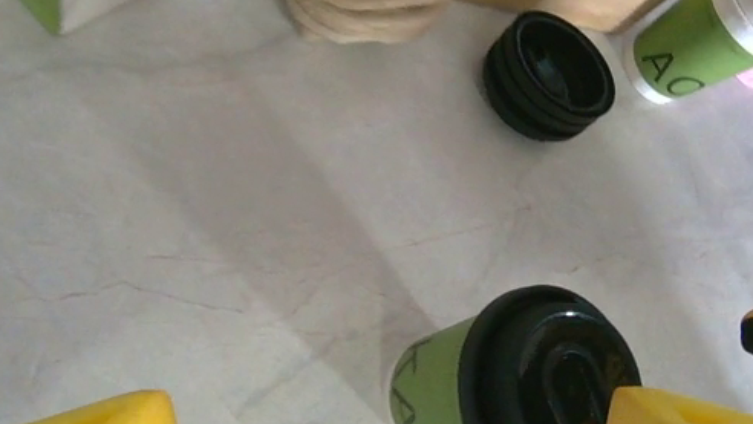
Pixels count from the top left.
If you ran np.flipud on the photo, which side would the black lid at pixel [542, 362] appear on, right or left?

right

Should the camera pan left to bring the black lid to the centre of the shot?

no

